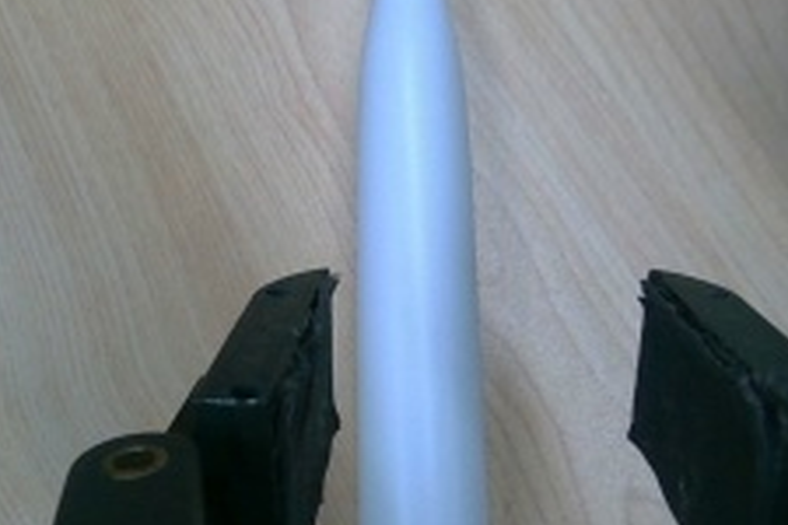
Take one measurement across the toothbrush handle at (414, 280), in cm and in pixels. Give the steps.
Actual span ≈ 2.3 cm
Opposite edges: (360, 281), (476, 279)
Apparent span = √((476 - 360)² + (281 - 279)²) = 116 px
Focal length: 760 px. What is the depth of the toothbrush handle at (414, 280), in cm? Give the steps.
Distance from the camera = focal length × actual span / apparent span = 760 × 2.3 / 116 = 15.1 cm
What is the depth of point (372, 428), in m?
0.145
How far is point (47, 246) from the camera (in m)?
0.174
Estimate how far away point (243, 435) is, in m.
0.071
